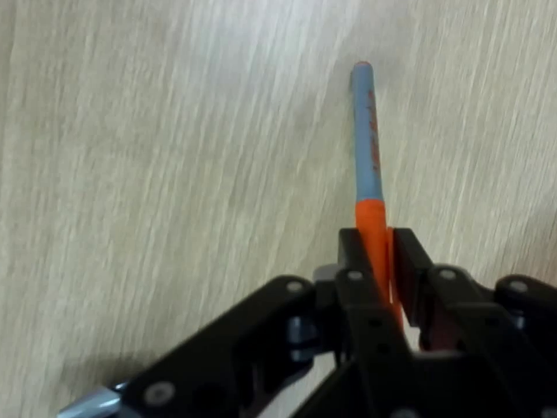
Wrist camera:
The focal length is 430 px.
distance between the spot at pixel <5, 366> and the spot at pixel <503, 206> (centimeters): 26
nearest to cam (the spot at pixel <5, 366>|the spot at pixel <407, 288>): spot at pixel <407, 288>
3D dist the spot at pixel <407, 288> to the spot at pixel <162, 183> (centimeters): 12
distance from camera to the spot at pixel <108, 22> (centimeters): 19
